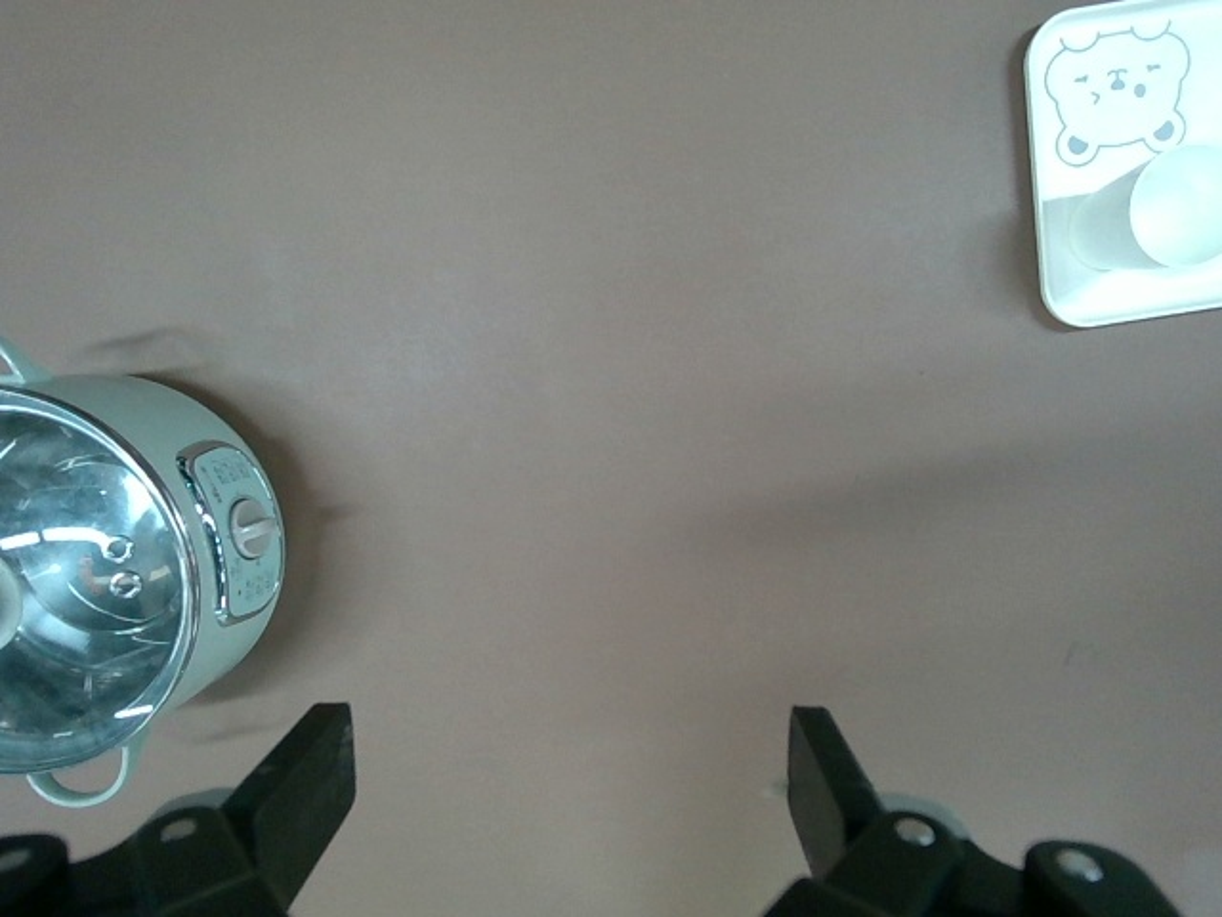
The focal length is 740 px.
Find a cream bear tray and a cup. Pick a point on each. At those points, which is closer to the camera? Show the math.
Cream bear tray: pixel (1121, 75), depth ≈ 53.0 cm
Cup: pixel (1156, 218), depth ≈ 46.4 cm
Comparison: 46.4 < 53.0
Answer: cup
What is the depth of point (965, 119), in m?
0.535
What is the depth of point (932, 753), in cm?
59.7
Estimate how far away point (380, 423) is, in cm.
56.6
